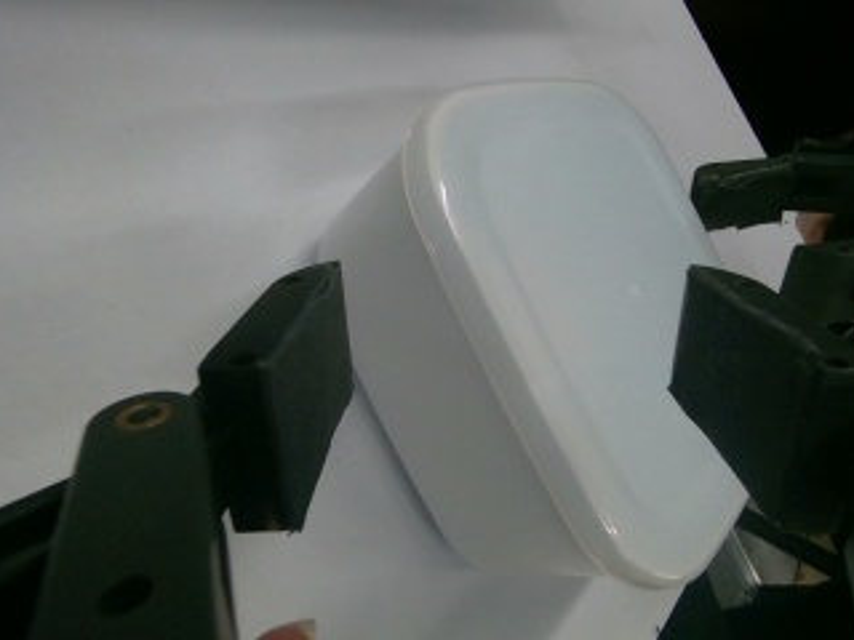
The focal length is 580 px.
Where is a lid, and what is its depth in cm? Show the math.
Position in the image: (556, 217)
Edges: (487, 86), (717, 546)
Size in the image = sqrt((717 - 487)**2 + (546 - 86)**2) = 514 px
Physical size ~ 13.4 cm
Depth = focal length * physical size / size in the image = 580 * 13.4 / 514 = 15.1 cm
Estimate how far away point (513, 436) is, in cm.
13.3
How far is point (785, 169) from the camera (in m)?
0.216
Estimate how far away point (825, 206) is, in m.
0.220
